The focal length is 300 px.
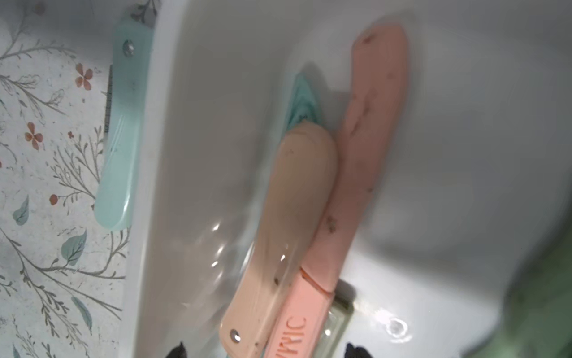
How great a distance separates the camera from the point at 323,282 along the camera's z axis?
114 mm

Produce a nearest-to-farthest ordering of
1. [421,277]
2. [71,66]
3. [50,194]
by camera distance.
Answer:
[421,277] → [71,66] → [50,194]

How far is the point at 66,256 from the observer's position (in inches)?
7.17

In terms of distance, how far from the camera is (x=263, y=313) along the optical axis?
0.118 m

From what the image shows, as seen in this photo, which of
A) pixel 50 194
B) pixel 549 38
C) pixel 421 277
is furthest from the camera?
pixel 50 194

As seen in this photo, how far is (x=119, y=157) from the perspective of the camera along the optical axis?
0.461 feet

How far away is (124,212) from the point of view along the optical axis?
15.9 cm

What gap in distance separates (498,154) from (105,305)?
8.43 inches

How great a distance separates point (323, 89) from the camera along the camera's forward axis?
0.111m

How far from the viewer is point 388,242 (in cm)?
11.6

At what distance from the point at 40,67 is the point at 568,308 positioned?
245 mm

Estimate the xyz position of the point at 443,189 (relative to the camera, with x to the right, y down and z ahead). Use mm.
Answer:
(54, 4, 107)

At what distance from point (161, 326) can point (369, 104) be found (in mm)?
98

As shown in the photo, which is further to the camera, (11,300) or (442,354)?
(11,300)

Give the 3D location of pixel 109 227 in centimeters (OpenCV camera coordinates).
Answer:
(-9.8, 2.5, 16.0)

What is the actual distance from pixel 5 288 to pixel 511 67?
318 millimetres

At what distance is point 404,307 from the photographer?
0.393 feet

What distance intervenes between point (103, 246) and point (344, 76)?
15.8cm

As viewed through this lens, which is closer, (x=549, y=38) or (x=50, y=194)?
(x=549, y=38)

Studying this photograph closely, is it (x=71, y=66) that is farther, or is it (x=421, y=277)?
(x=71, y=66)

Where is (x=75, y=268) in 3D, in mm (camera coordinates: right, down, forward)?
(-133, 53, 181)

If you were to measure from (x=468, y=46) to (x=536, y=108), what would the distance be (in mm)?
27

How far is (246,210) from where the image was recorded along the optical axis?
0.127 meters
